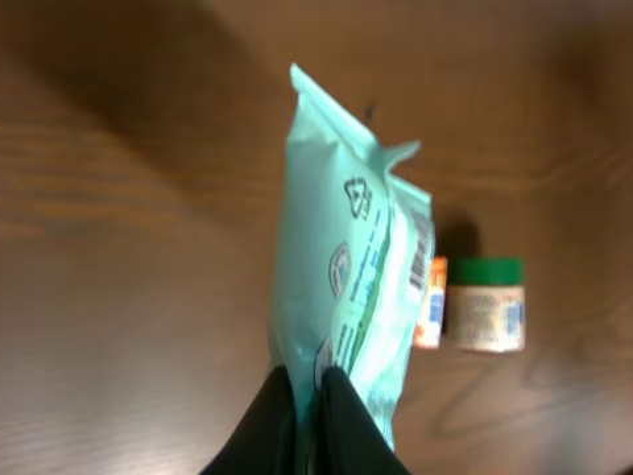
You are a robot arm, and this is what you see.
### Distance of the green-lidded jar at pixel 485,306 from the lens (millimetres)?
Somewhere near 372 millimetres.

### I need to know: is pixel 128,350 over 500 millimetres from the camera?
nope

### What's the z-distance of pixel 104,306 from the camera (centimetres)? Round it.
It's roughly 28 centimetres from the lens.

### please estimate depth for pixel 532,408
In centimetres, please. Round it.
Maybe 48 centimetres.

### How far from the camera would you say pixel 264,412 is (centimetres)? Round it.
I'd estimate 7 centimetres.

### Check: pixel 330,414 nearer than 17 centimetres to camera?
yep

